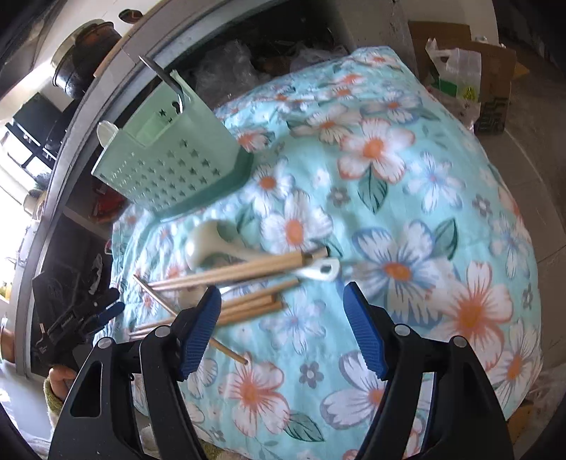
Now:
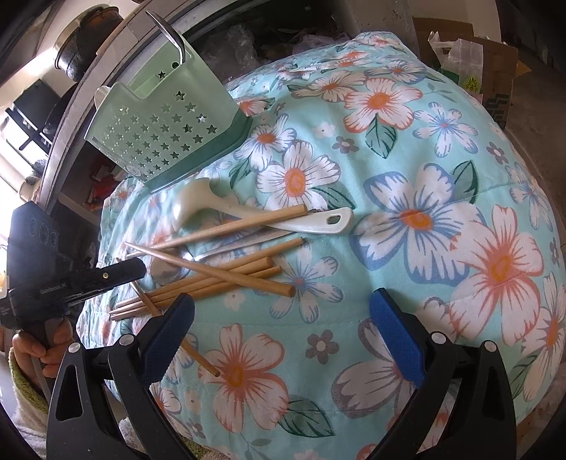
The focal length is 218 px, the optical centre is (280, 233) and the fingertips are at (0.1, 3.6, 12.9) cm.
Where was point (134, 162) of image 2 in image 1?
[143, 197]
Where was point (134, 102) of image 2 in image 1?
[140, 149]
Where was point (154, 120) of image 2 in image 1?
[159, 164]
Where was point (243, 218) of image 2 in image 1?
[249, 261]
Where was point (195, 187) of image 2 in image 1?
[205, 231]
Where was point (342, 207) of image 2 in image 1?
[333, 257]
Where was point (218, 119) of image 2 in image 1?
[221, 162]
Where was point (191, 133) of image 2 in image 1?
[196, 176]
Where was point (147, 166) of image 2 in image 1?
[156, 201]
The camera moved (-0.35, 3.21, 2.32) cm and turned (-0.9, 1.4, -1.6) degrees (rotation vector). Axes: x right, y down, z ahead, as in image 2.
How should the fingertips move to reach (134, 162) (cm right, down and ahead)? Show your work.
Match in image 1: (143, 197)
Lens distortion: too large to triangulate
Depth by eye ≈ 21.9 cm
Right of the camera ≈ -18.4 cm
Down from the camera ≈ -9.0 cm
Offset = (right, down, depth) - fingertips = (-18.4, -9.0, 21.9) - (0.1, 3.6, 12.9) = (-18.5, -12.6, 9.0) cm
Between the fingers? no
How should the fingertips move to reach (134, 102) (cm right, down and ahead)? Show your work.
Match in image 1: (140, 149)
Lens distortion: too large to triangulate
Depth by eye ≈ 14.2 cm
Right of the camera ≈ -13.7 cm
Down from the camera ≈ -12.3 cm
Offset = (right, down, depth) - fingertips = (-13.7, -12.3, 14.2) - (0.1, 3.6, 12.9) = (-13.8, -15.9, 1.3) cm
Between the fingers? no
